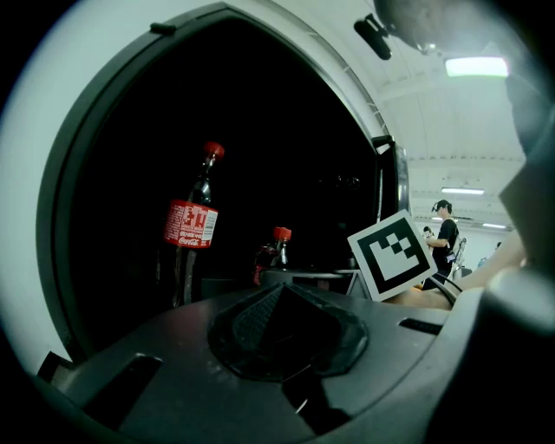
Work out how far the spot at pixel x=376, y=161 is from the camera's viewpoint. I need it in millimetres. 210
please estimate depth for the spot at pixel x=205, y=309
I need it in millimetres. 63
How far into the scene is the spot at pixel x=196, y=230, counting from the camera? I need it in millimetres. 120
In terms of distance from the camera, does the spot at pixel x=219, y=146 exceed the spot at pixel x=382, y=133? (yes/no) no
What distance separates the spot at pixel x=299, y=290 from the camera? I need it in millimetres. 94
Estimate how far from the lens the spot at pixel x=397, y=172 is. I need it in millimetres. 186
